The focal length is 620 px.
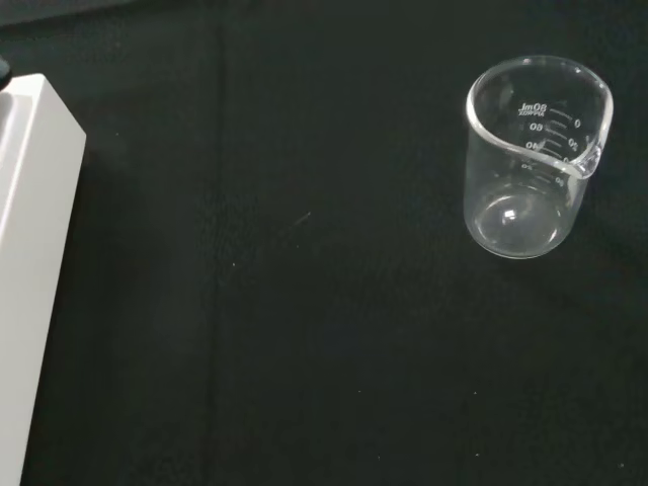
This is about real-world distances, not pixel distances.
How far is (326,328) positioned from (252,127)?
0.137 meters

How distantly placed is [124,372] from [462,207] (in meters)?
0.179

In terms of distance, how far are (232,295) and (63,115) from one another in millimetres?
137

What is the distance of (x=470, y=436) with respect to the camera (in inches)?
9.76

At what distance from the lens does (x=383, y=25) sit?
1.285 feet

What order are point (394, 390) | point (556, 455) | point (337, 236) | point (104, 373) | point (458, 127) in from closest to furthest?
point (556, 455)
point (394, 390)
point (104, 373)
point (337, 236)
point (458, 127)

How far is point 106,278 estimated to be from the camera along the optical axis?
0.311m

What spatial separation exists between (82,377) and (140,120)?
16.0 cm

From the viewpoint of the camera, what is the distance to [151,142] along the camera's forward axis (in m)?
0.360

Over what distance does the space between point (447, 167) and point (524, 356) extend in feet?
0.356

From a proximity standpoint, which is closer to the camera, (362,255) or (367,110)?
(362,255)

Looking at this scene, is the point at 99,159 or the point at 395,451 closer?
the point at 395,451

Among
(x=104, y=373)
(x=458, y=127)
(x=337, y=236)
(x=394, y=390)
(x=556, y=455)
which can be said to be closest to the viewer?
(x=556, y=455)

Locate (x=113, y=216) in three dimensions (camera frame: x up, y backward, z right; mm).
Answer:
(15, -333, -114)

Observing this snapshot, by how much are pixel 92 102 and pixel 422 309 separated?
0.800 ft

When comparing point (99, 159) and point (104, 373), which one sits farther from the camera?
point (99, 159)

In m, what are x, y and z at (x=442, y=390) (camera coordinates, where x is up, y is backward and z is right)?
(-0.061, -0.259, 0.049)

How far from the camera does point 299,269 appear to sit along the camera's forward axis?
0.300 metres

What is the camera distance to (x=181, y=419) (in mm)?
266

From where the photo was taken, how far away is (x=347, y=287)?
11.48 inches

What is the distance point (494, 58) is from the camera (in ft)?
1.193

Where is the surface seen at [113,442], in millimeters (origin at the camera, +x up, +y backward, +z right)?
(-85, -265, -90)

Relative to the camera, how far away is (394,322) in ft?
0.914
